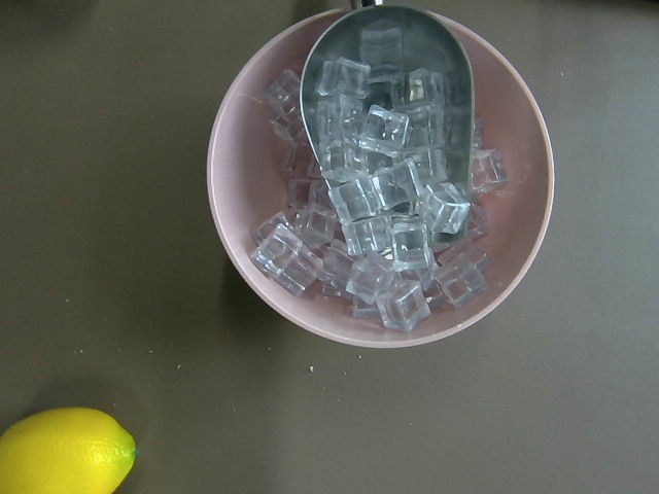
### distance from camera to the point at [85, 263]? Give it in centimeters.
36.3 cm.

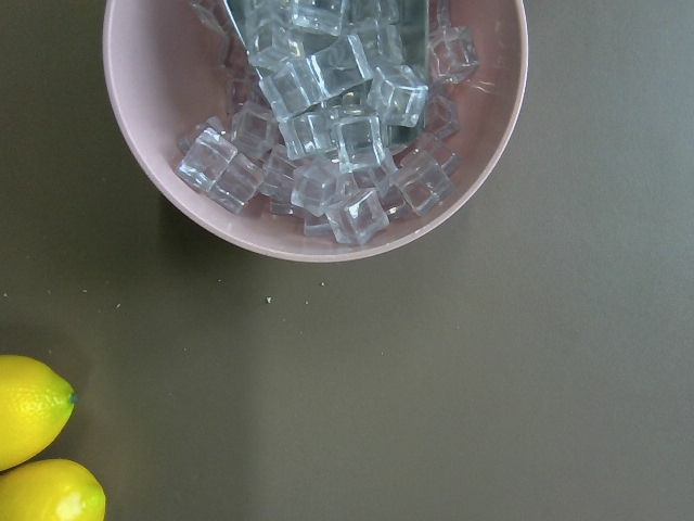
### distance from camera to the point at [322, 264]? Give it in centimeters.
33.9 cm.

